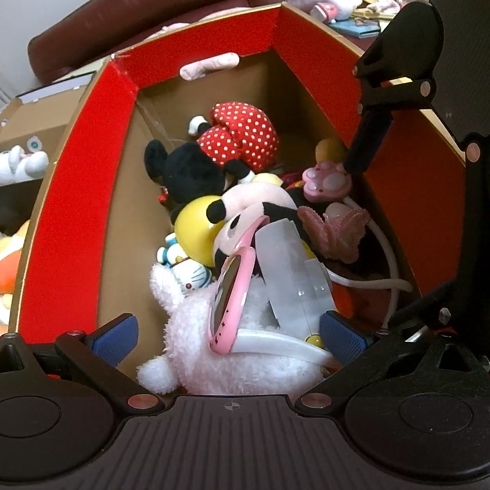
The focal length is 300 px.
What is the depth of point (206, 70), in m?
0.394
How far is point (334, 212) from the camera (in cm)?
26.0
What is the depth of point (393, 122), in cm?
16.2
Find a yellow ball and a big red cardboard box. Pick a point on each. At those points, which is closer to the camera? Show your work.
Yellow ball: pixel (196, 234), depth ≈ 35.6 cm
Big red cardboard box: pixel (100, 223), depth ≈ 25.6 cm
Comparison: 25.6 < 35.6
Closer: big red cardboard box
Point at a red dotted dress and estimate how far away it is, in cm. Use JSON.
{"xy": [242, 134], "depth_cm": 38.3}
